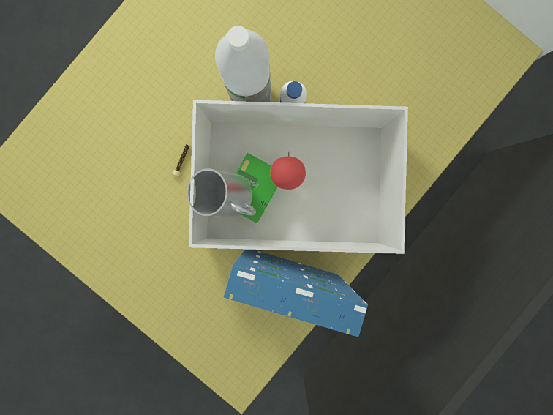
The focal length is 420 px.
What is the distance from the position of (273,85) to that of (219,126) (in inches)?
5.89

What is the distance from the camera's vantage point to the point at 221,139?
0.91m

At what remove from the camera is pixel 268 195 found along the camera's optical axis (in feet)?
2.77

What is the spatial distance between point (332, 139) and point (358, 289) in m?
0.78

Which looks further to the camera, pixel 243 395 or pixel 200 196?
pixel 243 395

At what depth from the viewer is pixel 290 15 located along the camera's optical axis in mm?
918

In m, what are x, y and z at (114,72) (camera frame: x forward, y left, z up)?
(0.916, 0.350, 0.291)

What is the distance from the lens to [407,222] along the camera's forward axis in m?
1.53

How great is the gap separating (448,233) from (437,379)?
1.921 feet

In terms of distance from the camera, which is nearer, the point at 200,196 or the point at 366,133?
the point at 200,196

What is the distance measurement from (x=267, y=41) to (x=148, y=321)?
0.66 metres

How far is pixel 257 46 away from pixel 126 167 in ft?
1.40

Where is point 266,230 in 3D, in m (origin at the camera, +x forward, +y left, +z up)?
(0.912, 0.021, -0.049)

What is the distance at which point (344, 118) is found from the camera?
83.6 centimetres

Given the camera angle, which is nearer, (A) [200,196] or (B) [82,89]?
(A) [200,196]

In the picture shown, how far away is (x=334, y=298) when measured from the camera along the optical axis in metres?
0.62

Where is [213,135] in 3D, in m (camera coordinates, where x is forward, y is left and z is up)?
(0.913, 0.136, 0.155)

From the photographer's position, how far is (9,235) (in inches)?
60.10

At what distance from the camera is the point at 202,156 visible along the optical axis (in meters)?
0.83

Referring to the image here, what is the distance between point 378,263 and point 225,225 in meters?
0.80

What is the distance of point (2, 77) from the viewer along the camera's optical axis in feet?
5.02
